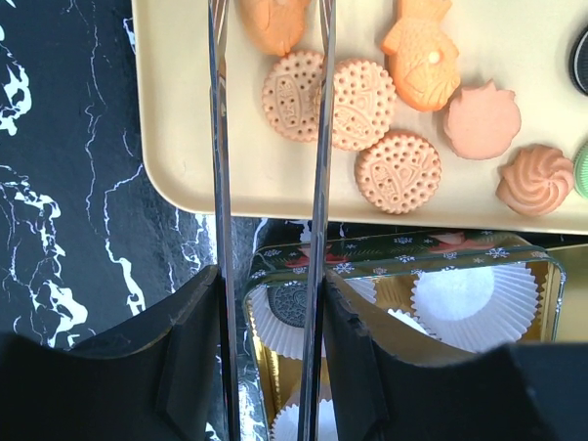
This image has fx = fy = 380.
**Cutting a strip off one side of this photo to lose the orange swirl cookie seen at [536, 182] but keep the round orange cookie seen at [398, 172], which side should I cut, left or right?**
right

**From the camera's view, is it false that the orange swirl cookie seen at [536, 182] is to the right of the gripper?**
no

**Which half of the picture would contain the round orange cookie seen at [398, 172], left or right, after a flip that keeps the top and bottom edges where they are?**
left

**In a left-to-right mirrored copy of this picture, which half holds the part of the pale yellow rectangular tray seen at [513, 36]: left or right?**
left

